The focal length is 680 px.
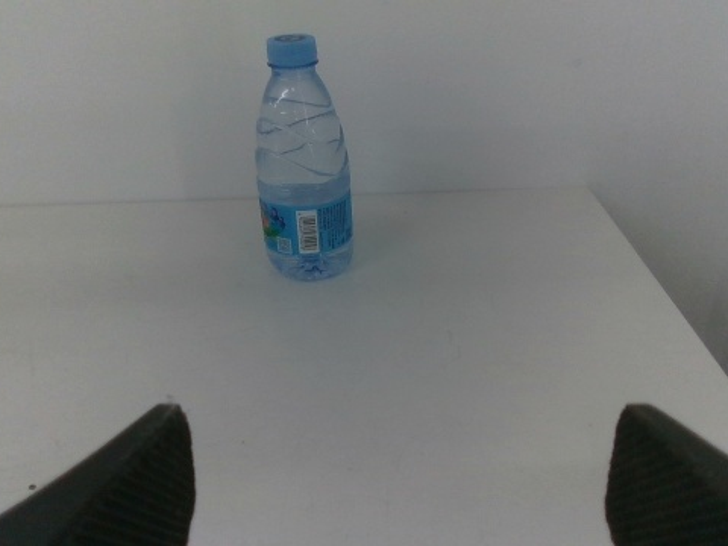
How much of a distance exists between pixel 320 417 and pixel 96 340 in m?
0.17

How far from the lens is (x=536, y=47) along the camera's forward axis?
578mm

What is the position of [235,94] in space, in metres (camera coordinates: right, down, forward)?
(-0.110, -0.153, 0.590)

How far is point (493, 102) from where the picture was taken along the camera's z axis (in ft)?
1.97

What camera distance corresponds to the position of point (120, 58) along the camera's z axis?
22.46 inches

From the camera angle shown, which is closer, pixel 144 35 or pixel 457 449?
pixel 457 449

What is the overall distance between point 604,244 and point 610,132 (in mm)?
130

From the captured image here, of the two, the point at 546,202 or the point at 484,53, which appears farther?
the point at 546,202

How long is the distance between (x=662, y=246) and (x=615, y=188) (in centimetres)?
8.4

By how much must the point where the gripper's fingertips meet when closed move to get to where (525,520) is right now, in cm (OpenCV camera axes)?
(6.6, 7.8, 19.0)

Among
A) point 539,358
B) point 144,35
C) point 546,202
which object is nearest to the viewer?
point 539,358

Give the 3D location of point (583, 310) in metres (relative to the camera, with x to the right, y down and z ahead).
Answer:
(0.147, 0.025, 0.461)

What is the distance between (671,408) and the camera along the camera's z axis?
0.37m

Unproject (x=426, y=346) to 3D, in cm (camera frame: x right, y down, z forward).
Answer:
(3.9, 4.6, 42.8)

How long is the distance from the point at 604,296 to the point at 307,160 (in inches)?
8.82

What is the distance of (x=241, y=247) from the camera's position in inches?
21.81

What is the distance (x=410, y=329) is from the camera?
0.44m

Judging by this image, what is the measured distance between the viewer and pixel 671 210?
659mm

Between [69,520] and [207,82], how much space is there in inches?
21.59

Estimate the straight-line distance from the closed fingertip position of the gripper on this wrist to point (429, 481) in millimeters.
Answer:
224

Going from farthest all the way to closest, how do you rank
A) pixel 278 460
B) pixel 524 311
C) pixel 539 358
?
pixel 524 311
pixel 539 358
pixel 278 460

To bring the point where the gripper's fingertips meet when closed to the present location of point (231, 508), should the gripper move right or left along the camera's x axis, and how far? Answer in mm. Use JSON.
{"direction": "left", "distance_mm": 68}

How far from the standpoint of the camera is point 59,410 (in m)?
0.38

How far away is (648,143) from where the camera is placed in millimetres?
624

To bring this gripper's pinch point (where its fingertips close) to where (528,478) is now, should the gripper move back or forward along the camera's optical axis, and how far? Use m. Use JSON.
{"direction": "forward", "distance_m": 0.212}

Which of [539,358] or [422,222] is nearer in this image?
[539,358]

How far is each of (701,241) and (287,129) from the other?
0.45 m
